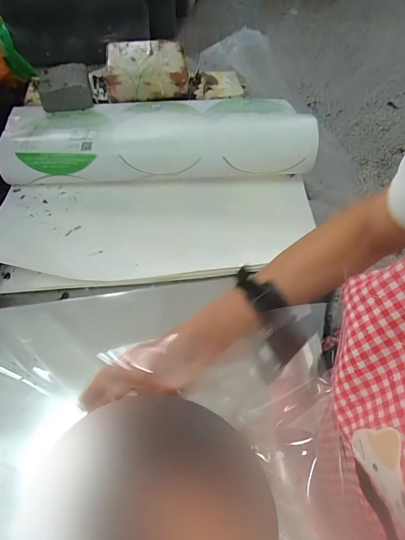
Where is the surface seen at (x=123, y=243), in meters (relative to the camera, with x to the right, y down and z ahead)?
(-0.117, -0.039, 0.504)

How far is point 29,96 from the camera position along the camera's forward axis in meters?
0.641

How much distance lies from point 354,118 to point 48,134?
1624 mm

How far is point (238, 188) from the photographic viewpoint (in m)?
0.569

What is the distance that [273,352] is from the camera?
1.207 feet

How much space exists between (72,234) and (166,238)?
14.0 centimetres

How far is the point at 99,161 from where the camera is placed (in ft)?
1.730

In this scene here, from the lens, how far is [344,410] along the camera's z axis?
0.254 meters

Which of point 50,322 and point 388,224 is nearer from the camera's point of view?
point 388,224

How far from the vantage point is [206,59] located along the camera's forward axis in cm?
84.4

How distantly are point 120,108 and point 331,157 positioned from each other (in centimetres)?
58.6

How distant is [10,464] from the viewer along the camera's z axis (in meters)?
0.403

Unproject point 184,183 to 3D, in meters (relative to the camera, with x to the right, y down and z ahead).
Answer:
(-0.028, -0.140, 0.551)

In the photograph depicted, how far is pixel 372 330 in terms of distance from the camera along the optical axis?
238 mm

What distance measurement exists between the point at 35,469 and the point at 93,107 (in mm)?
571

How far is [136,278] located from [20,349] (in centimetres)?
17.3

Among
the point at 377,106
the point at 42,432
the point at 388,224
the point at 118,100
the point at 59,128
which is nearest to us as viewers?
the point at 388,224

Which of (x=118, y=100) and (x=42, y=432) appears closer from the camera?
(x=42, y=432)

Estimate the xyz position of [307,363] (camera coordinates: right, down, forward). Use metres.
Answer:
(0.141, 0.126, 0.458)

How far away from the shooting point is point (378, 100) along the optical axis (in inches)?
69.07

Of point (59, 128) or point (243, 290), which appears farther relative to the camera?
point (59, 128)

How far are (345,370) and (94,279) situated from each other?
0.342 metres

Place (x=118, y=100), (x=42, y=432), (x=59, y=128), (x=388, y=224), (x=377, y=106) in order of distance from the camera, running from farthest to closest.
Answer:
(x=377, y=106)
(x=118, y=100)
(x=59, y=128)
(x=42, y=432)
(x=388, y=224)
